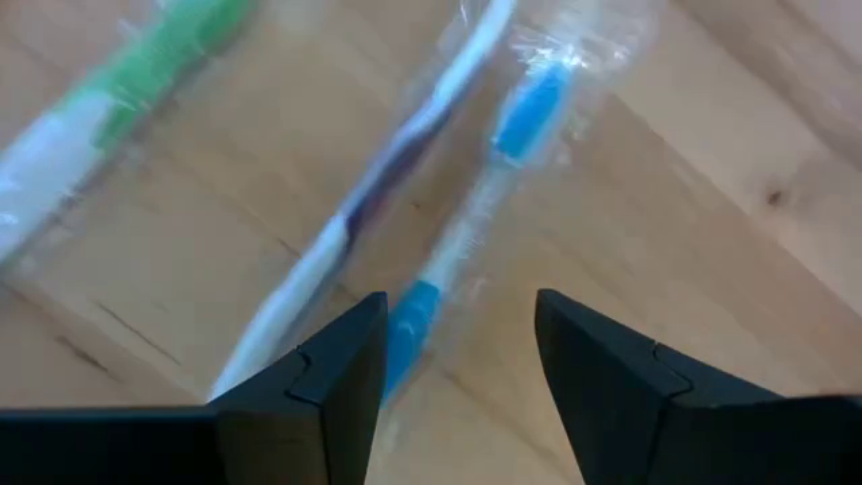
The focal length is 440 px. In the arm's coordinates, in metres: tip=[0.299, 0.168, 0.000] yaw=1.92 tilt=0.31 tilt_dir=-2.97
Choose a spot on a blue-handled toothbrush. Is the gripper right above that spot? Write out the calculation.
Blue-handled toothbrush: pixel (445, 263)
Spot straight below the gripper: (465, 303)
Error right in the picture ≈ -0.005 m
Error up in the picture ≈ 0.012 m
Picture right, in the arm's axes = (cos(yaw), sin(yaw)) = (cos(1.92), sin(1.92)) = (-0.342, 0.940)
Picture up, in the arm's axes = (-sin(yaw), cos(yaw)) = (-0.940, -0.342)
Move = error right × picture right + error up × picture up = -0.005 × (-0.342, 0.940) + 0.012 × (-0.940, -0.342) = (-0.010, -0.009) m
Target = tip + move = (0.299, 0.168) + (-0.010, -0.009) = (0.289, 0.159) m
Distance to move = √((-0.010)² + (-0.009)²) = 0.013 m
Lined up (within 0.02 m)? 0.013 < 0.02, so yes
